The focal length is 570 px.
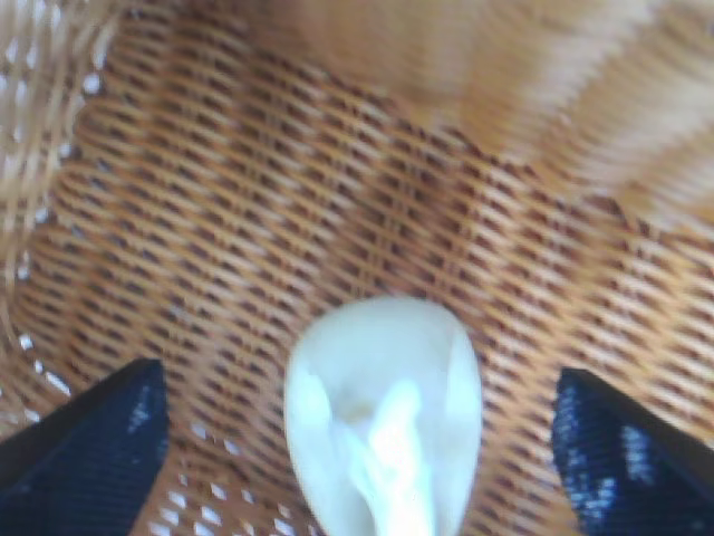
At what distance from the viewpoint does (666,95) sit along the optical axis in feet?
0.332

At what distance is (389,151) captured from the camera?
0.518ft

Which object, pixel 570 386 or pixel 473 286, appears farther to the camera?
pixel 473 286

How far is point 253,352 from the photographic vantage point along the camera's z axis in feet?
0.552

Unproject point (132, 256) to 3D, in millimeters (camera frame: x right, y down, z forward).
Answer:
(-69, -1, 170)

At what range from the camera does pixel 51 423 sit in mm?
89

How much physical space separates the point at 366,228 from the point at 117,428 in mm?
85

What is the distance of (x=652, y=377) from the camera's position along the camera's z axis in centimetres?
15.6

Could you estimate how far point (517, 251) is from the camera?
0.157m

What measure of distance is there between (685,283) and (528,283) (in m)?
0.040

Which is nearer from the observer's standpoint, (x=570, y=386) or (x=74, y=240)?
(x=570, y=386)

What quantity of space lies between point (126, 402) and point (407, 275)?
8.3 centimetres

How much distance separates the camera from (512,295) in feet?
0.518

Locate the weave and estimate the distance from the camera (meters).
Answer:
(280, 213), 0.163 meters

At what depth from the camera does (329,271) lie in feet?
0.536

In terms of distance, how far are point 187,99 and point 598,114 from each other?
10.9cm

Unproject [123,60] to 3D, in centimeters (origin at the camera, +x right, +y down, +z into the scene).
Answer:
(-6.9, -5.7, 16.4)
